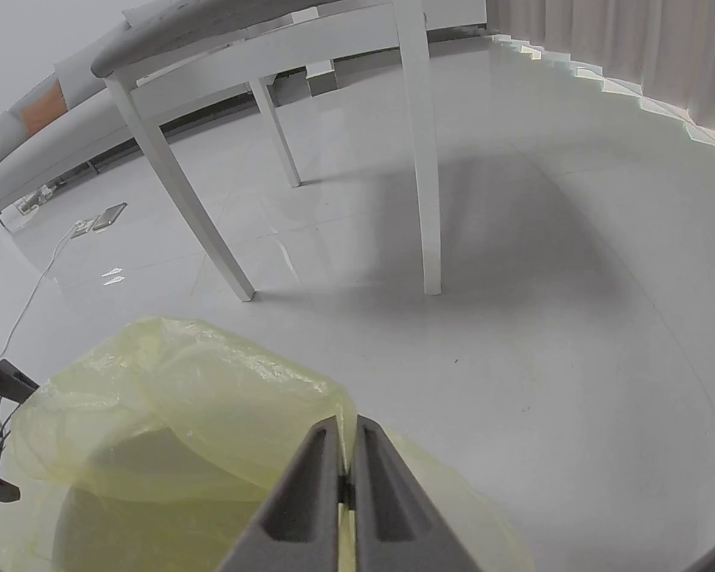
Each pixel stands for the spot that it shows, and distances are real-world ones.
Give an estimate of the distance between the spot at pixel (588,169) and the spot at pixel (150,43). Roughly 83.3 centimeters
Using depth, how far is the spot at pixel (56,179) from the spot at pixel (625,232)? Roughly 298.2 centimeters
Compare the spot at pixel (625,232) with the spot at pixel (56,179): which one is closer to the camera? The spot at pixel (625,232)
